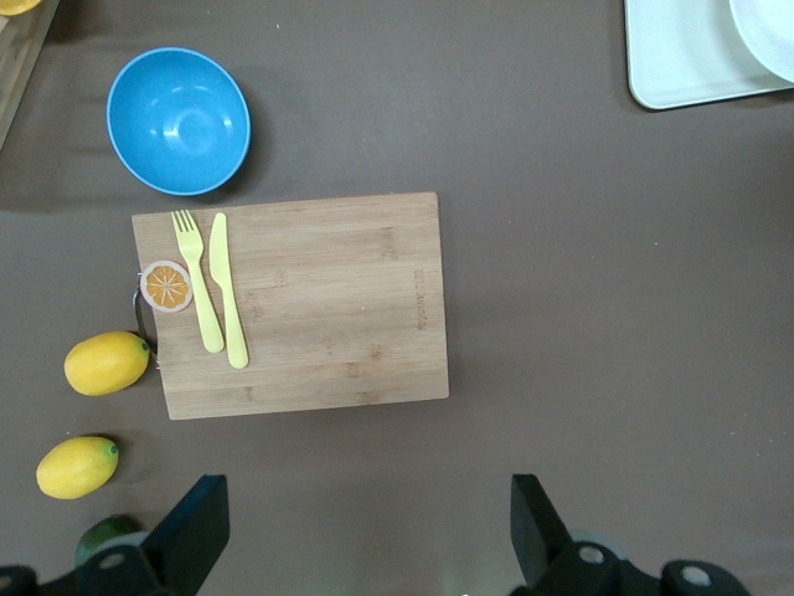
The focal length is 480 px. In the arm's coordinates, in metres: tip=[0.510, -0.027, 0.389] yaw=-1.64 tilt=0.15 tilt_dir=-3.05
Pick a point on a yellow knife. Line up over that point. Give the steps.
Yellow knife: at (218, 239)
Where the gripper would land: (382, 280)
Error right in the image ≈ -0.174 m
Error up in the image ≈ 0.051 m
Image right, in the arm's axes = (cos(yaw), sin(yaw)) = (cos(-1.64), sin(-1.64)) = (-0.069, -0.998)
Image up, in the arm's axes = (-sin(yaw), cos(yaw)) = (0.998, -0.069)
Move = error right × image right + error up × image up = -0.174 × (-0.069, -0.998) + 0.051 × (0.998, -0.069) = (0.063, 0.170) m
New position = tip + move = (0.510, -0.027) + (0.063, 0.170) = (0.573, 0.143) m
Length of the move = √(0.063² + 0.170²) = 0.181 m
Lined up before moving (within 0.02 m)? 0.181 ≥ 0.02, so no
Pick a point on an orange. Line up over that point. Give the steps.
Orange: at (166, 291)
Where the gripper would land: (382, 280)
Error right in the image ≈ -0.236 m
Error up in the image ≈ -0.004 m
Image right, in the arm's axes = (cos(yaw), sin(yaw)) = (cos(-1.64), sin(-1.64)) = (-0.069, -0.998)
Image up, in the arm's axes = (-sin(yaw), cos(yaw)) = (0.998, -0.069)
Move = error right × image right + error up × image up = -0.236 × (-0.069, -0.998) + (-0.004) × (0.998, -0.069) = (0.012, 0.236) m
New position = tip + move = (0.510, -0.027) + (0.012, 0.236) = (0.522, 0.209) m
Length of the move = √(0.012² + 0.236²) = 0.236 m
Lined up before moving (within 0.02 m)? 0.236 ≥ 0.02, so no
